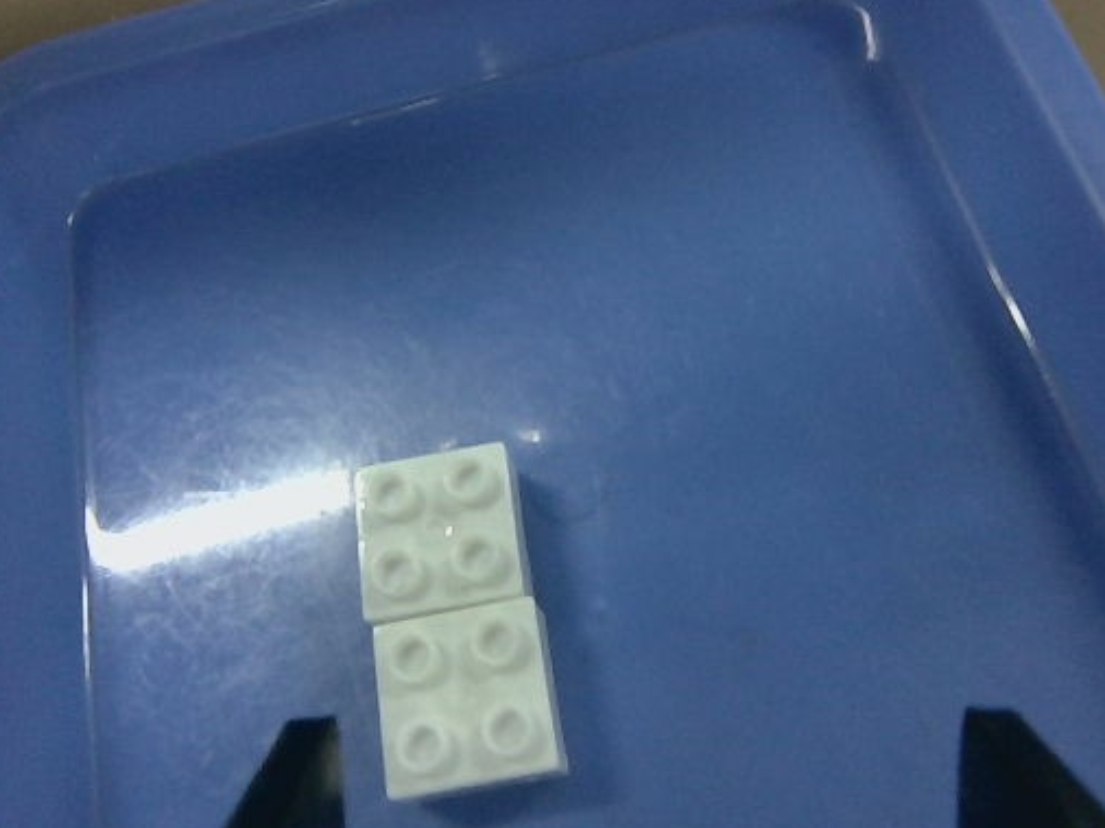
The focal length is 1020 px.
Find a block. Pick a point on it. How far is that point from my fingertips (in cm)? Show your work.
Where the fingertips would meet: pixel (644, 735), depth ≈ 16.0 cm
Block: pixel (466, 687), depth ≈ 19.1 cm
Ahead = object depth − fingertip depth = 19.1 − 16.0 = 3.1 cm
Right of the fingertips ≈ -3.1 cm
Down from the fingertips ≈ 0.2 cm
Distance = √(ahead² + right² + down²) = √(3.1² + (-3.1)² + 0.2²) = 4.4 cm
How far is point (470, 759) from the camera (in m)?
0.19
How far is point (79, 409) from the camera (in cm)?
24.4
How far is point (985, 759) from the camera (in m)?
0.14
